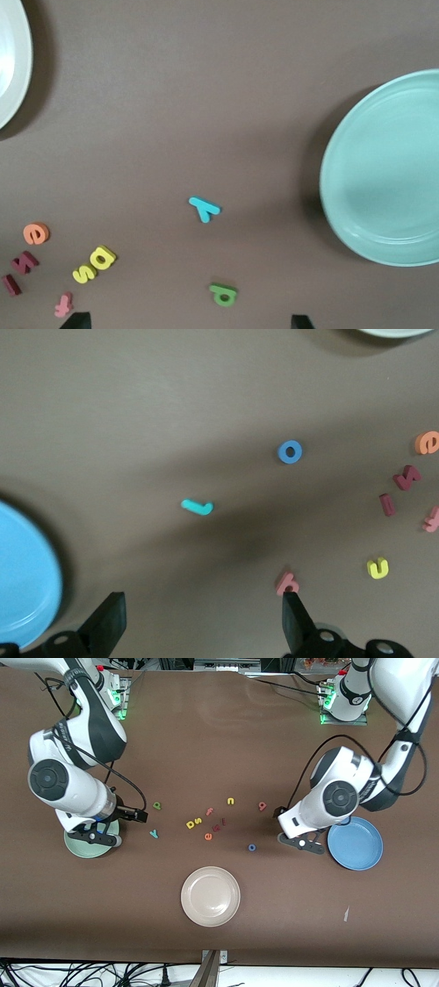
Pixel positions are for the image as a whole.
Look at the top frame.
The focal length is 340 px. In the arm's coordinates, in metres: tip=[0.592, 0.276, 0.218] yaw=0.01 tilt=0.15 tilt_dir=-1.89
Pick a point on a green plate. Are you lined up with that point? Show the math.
Green plate: at (412, 167)
Spot straight below the gripper: (214, 200)
Offset right in the image: about 0.206 m
Offset up in the image: about 0.040 m
Image right, in the arm's axes = (cos(yaw), sin(yaw)) = (cos(0.01), sin(0.01)) = (1.000, 0.010)
Image up, in the arm's axes = (-sin(yaw), cos(yaw)) = (-0.010, 1.000)
Move = offset right * image right + offset up * image up = 0.206 * (1.000, 0.010) + 0.040 * (-0.010, 1.000) = (0.206, 0.042) m
Target = tip + move = (0.592, 0.276) + (0.206, 0.042) = (0.798, 0.318) m
Length of the move = sqrt(0.206^2 + 0.042^2) = 0.210 m
Lined up (within 0.02 m)? 0.210 >= 0.02, so no
